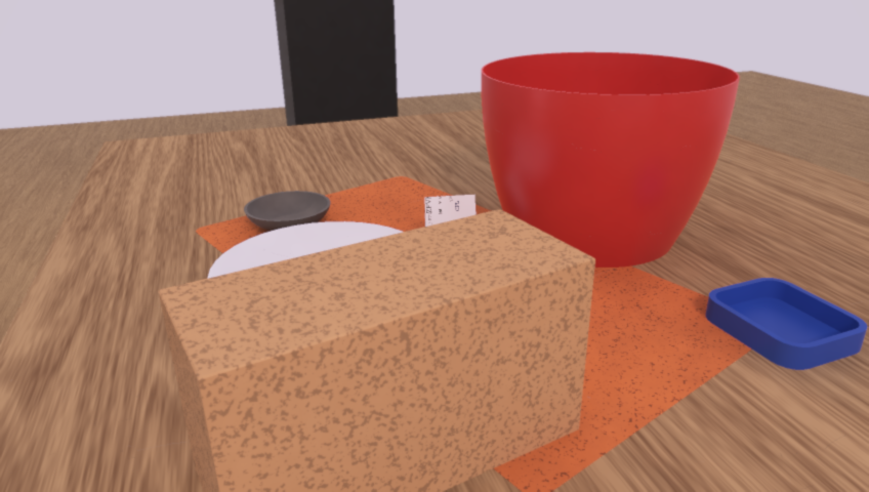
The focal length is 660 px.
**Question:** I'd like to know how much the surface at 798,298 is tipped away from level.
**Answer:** 90 degrees

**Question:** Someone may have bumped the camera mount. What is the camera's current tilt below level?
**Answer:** 24 degrees

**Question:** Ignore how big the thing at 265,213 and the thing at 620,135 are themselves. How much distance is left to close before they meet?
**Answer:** 7.0 inches

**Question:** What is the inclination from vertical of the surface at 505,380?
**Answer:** 0 degrees

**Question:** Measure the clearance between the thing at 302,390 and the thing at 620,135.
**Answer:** 5.8 inches

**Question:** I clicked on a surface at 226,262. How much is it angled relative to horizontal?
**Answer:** 23 degrees

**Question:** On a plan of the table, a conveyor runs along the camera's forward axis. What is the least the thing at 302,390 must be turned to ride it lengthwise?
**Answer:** 60 degrees

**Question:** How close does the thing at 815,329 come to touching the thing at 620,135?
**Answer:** 3.2 inches

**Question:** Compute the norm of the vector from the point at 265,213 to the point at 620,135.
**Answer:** 15.7 inches

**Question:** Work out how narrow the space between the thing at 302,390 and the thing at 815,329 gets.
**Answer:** 6.7 inches

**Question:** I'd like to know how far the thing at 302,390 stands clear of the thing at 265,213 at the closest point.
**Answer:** 11.3 inches

